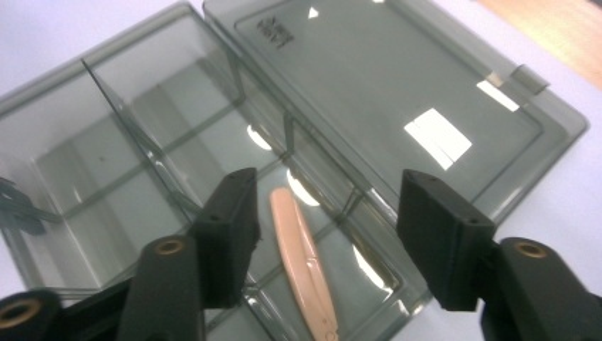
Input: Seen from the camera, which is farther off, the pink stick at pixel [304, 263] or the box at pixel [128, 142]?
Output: box
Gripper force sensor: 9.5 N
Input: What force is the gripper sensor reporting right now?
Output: The gripper force sensor reads 9.5 N.
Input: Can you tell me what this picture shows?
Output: A gripper's dark fingers are positioned over an open, clear compartment box with a slim pinkish-orange object inside, all on a white surface.
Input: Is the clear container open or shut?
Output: It's open.
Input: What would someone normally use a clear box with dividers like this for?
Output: It's normally used for storing and sorting small items.
